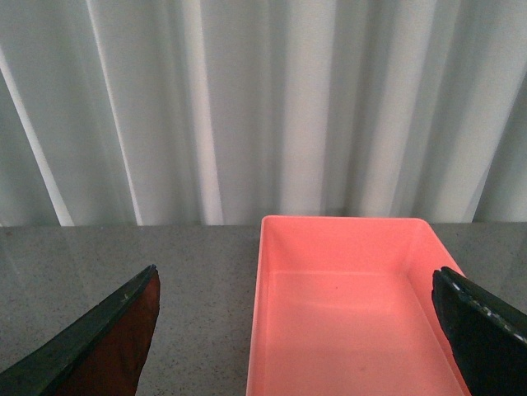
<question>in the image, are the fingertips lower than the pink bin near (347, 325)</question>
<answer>No</answer>
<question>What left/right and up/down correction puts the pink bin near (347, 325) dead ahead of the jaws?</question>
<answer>Right 0.105 m, down 0.299 m</answer>
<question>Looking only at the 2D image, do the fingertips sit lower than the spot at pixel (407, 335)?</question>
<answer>No</answer>
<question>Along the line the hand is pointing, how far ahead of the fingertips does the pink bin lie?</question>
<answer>~0.226 m</answer>
